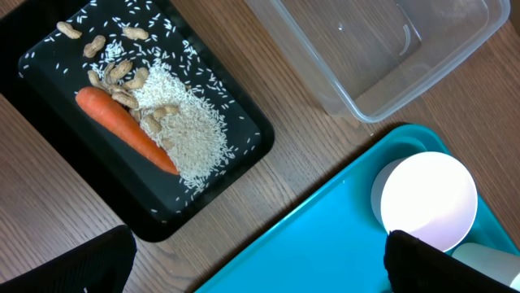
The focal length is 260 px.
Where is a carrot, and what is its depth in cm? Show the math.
Position in the image: (101, 108)
Edge pixels: (81, 90), (177, 174)
Size in pixels = √((177 - 81)² + (174 - 90)²) = 128 px
Physical size ≈ 13.4 cm
Depth = focal length · physical size / size in pixels = 260 · 13.4 / 128 = 27.2 cm
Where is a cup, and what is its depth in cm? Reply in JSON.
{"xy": [423, 196], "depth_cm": 33.3}
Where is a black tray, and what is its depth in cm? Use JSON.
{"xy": [125, 179], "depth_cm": 30.9}
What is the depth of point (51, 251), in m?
0.309
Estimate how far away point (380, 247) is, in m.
0.344
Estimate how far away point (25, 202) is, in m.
0.303
